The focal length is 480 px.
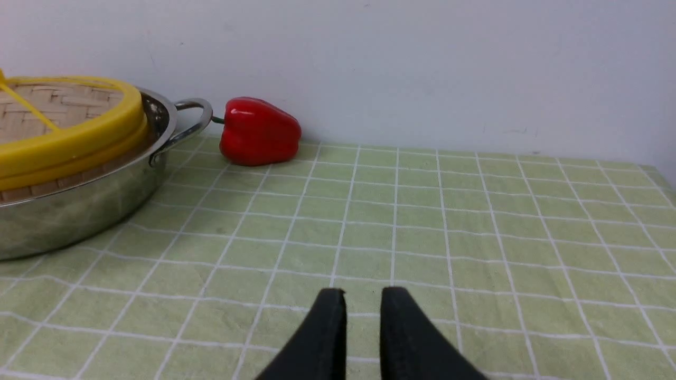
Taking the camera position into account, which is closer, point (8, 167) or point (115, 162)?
point (8, 167)

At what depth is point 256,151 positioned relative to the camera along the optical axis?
51.3 centimetres

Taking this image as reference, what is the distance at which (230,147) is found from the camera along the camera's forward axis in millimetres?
509

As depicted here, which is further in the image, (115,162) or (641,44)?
(641,44)

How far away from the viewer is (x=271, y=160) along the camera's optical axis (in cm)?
52.7

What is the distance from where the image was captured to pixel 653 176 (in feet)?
1.694

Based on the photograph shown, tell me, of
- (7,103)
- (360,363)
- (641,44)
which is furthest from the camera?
(641,44)

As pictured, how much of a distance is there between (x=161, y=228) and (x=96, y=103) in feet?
0.387

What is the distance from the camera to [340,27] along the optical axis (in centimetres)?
50.1

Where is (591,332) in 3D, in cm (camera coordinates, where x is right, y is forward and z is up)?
(16.3, 32.2, -8.9)

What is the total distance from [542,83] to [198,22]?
37.3 cm

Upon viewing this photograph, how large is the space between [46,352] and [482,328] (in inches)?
11.13

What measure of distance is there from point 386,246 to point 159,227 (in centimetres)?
19.9

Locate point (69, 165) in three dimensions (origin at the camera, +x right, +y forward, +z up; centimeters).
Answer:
(-20.8, 35.9, 2.5)

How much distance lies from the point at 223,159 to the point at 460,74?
0.277 meters

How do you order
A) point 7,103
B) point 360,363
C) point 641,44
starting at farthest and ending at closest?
point 641,44, point 7,103, point 360,363

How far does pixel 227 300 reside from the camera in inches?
13.67

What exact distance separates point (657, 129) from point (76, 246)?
58.5 centimetres

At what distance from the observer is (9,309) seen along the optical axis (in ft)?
1.091

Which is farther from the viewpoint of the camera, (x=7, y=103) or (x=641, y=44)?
(x=641, y=44)

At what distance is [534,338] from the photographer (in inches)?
12.50

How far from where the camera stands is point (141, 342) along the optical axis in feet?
1.029

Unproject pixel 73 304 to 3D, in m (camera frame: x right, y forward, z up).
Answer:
(-0.194, 0.340, -0.075)
